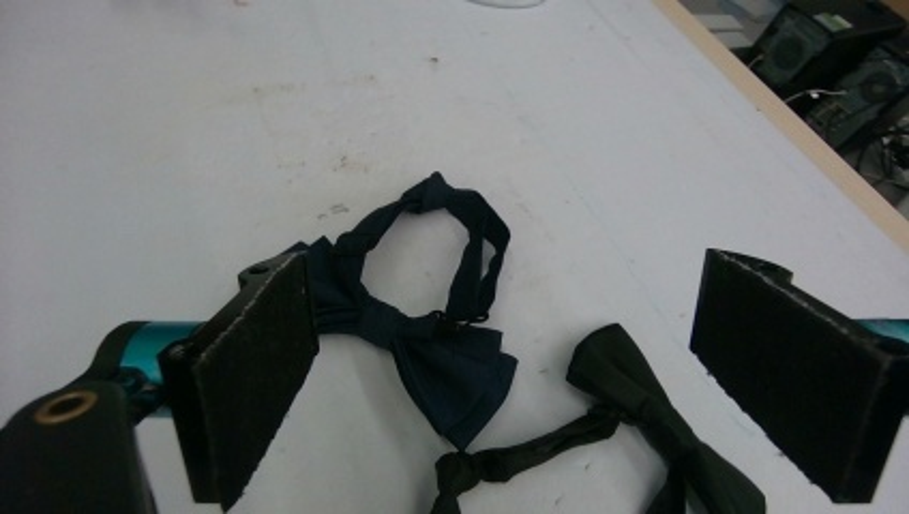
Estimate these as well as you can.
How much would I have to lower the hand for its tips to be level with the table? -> 10.0 cm.
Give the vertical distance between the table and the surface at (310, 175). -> 0.0 cm.
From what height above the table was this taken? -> 19.4 cm.
